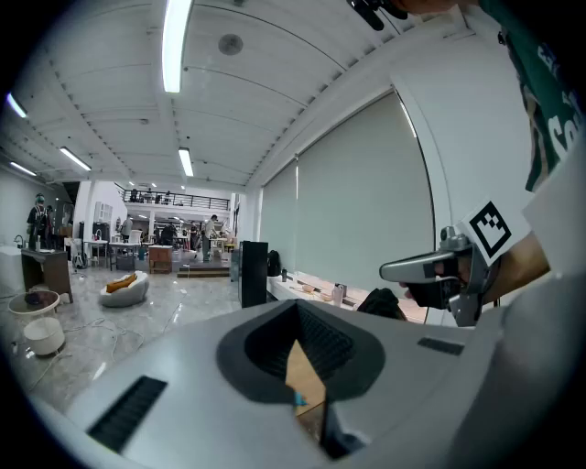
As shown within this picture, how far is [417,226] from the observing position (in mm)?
832

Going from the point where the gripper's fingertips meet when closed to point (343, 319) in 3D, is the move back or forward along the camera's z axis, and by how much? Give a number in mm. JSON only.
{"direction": "back", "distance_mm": 35}

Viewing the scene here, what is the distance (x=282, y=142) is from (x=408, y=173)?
200.7 cm

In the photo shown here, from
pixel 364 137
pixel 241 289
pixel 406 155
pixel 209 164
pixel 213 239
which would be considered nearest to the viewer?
pixel 406 155

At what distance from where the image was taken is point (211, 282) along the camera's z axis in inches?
113.44

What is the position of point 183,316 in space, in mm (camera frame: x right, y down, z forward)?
(-1458, 1109, 1368)

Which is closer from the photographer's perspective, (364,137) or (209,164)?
(364,137)

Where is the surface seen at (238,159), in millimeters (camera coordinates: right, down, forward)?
(-1255, -1656, 2795)

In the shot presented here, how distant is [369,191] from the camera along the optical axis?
46.68 inches

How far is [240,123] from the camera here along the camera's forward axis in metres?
1.73

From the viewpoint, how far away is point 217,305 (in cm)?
186.6

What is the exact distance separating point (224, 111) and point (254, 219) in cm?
254.9

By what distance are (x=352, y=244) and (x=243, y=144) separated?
2573 mm

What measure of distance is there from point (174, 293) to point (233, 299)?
45.72 inches

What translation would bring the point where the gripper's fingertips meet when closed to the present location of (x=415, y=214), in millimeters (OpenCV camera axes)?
(919, -191, 742)

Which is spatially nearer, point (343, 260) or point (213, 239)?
point (343, 260)

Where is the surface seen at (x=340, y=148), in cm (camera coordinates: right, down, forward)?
(56.2, -102.4, 148.5)

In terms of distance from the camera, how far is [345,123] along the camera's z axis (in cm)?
139.8

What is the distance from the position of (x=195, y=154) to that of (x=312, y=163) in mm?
2499

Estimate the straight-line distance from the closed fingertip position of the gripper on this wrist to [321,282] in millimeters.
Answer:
1896

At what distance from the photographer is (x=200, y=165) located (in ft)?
9.19

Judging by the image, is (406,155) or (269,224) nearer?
(406,155)

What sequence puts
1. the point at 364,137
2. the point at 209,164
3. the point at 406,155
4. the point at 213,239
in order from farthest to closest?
the point at 213,239
the point at 209,164
the point at 364,137
the point at 406,155

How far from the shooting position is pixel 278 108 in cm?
152.6

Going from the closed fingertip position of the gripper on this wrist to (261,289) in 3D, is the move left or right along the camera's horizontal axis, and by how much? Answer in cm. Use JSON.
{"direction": "left", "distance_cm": 51.2}

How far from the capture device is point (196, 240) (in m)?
4.25

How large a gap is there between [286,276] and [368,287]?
137.4 centimetres
